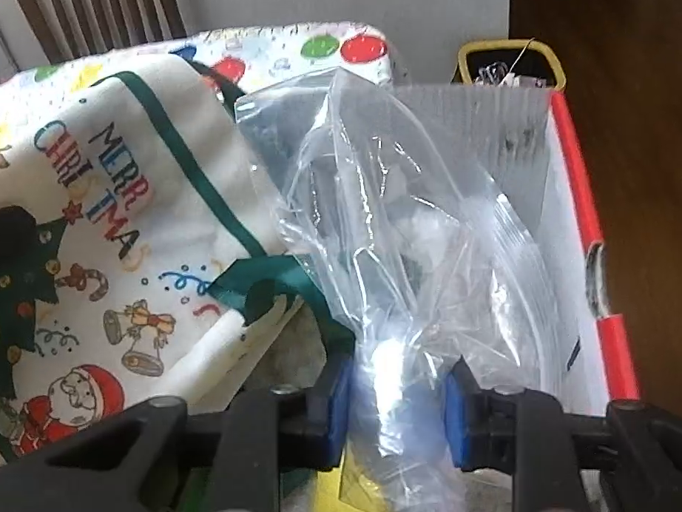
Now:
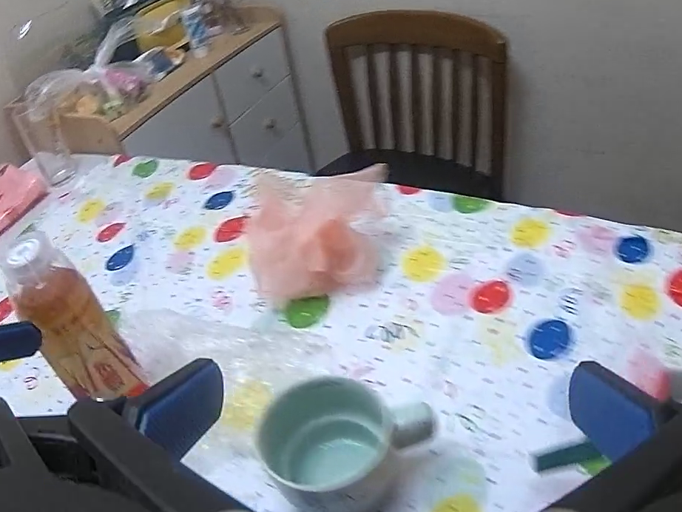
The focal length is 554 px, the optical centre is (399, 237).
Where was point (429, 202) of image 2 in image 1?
[18, 83]
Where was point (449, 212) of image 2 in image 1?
[29, 85]
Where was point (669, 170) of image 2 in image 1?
[363, 2]
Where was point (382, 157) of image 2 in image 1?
hidden
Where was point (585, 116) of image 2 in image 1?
out of view
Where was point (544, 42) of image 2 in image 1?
out of view
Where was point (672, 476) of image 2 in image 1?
on the gripper
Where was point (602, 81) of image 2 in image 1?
out of view
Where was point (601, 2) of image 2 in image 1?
out of view
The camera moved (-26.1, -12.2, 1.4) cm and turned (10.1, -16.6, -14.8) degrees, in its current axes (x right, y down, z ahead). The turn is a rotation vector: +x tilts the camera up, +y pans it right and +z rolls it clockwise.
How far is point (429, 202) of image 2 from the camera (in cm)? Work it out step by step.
Match in image 1: (18, 83)
Lens distortion: too large to triangulate
Depth: about 62.3 cm
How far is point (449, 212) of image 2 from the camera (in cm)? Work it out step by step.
Match in image 1: (29, 85)
Lens distortion: too large to triangulate
Depth: about 60.1 cm
